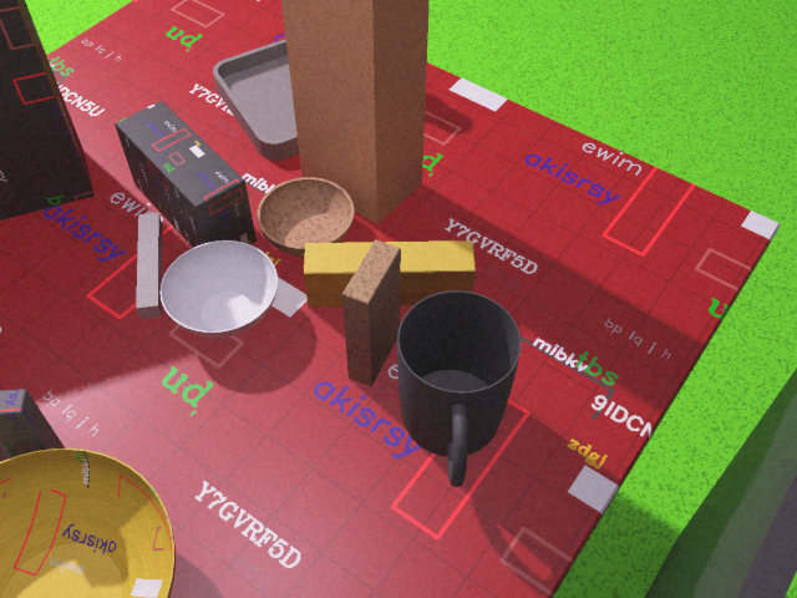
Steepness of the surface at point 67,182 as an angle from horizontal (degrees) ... 90
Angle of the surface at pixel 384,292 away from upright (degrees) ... 0
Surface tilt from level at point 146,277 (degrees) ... 0
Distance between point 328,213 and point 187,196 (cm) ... 14
